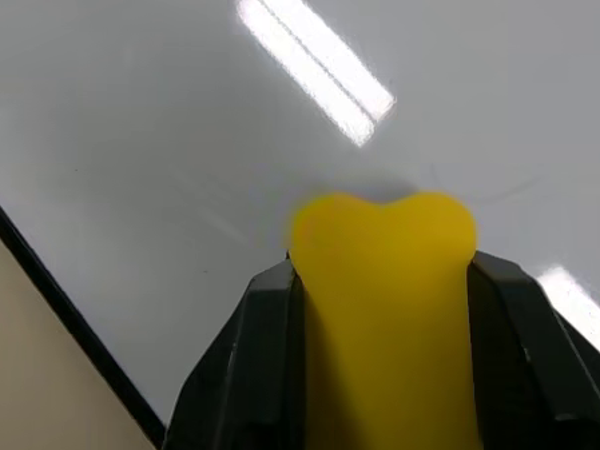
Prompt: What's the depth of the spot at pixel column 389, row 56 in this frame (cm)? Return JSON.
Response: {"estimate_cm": 11.9}

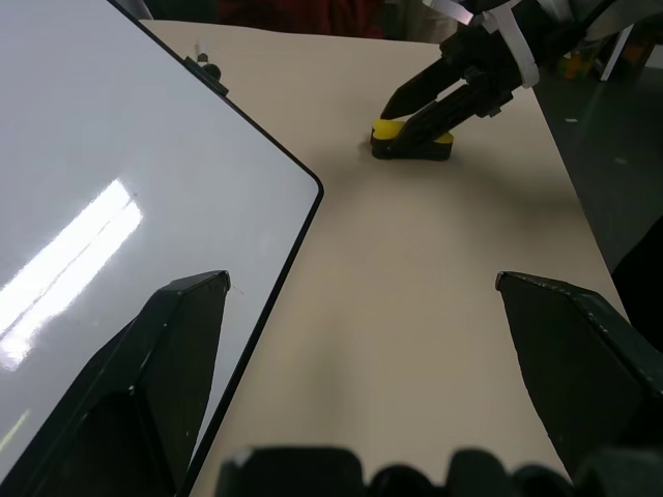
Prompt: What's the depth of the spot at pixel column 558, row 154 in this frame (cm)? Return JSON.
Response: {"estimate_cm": 36.6}

